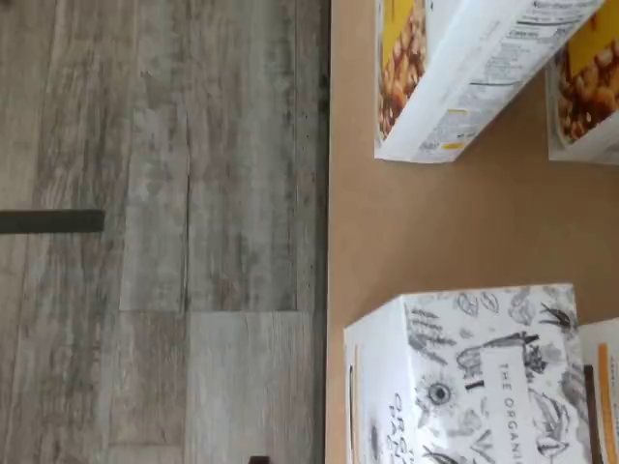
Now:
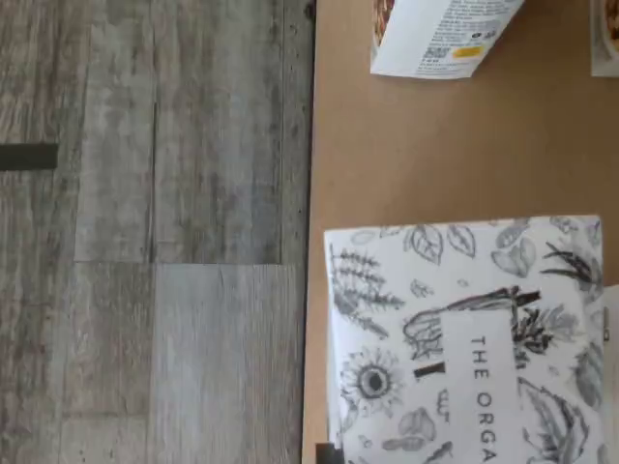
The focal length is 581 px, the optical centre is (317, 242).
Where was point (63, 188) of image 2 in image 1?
[109, 248]
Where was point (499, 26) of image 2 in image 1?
[477, 130]
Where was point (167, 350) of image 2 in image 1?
[200, 387]
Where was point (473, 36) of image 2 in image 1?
[458, 136]
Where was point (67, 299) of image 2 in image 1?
[113, 343]
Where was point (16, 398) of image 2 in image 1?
[68, 431]
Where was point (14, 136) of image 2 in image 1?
[66, 203]
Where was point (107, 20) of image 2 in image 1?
[147, 106]
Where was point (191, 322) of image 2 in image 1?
[220, 362]
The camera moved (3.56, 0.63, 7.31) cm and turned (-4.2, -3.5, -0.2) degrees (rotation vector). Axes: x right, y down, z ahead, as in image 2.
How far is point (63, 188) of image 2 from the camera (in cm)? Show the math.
In image 1: (109, 248)
Lens distortion: small
Corrected for the turn = (109, 248) rotated by (4.2, 3.5, 0.2) degrees = (148, 205)
Shift in x = 148 - 63 = 85 px
Pixels from centre = 148 - 317 = -169 px
Depth = (focal length * move right - pixels from centre * move ahead) / shift = (581 * 3.56 - (-169) * 7.31) / 85 = (2068.36 - (-1235.39)) / 85 = 3303.75 / 85 = 38.9 cm
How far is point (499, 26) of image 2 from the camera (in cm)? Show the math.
In image 1: (477, 130)
Lens distortion: small
Corrected for the turn = (477, 130) rotated by (4.2, 3.5, 0.2) degrees = (520, 83)
Shift in y = 83 - 26 = 57 px
Pixels from centre = 83 - 242 = -159 px
Depth = (focal length * move down - pixels from centre * move ahead) / shift = (581 * 0.63 - (-159) * 7.31) / 57 = (366.03 - (-1162.29)) / 57 = 1528.32 / 57 = 26.8 cm
